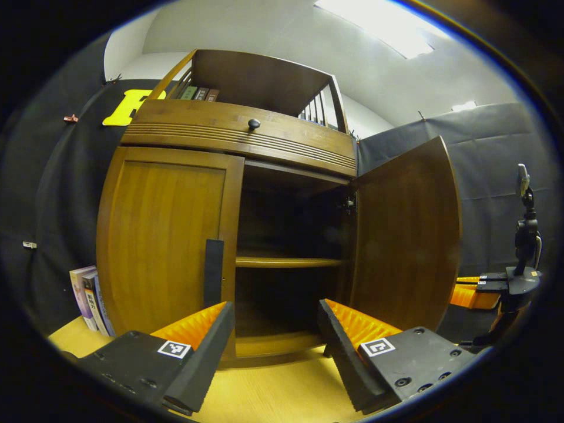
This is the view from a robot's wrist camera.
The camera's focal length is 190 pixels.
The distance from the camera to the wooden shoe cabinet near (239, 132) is 0.352 m.
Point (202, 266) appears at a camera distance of 0.294 m.
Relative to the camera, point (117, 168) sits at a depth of 0.246 m.
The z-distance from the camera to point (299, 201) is 0.719 m.
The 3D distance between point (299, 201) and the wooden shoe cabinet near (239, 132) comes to 0.424 m.
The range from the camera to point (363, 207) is 0.404 m.
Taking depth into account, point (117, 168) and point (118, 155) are 0.031 m apart.
